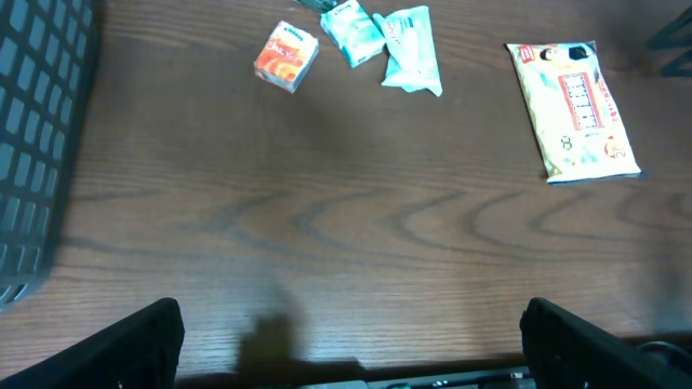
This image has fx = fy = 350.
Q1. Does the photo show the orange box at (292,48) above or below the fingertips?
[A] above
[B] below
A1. [A]

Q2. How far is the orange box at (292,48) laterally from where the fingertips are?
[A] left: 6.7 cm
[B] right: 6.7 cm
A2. [A]

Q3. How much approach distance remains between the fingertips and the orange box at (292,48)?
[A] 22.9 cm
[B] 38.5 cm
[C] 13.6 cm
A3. [B]

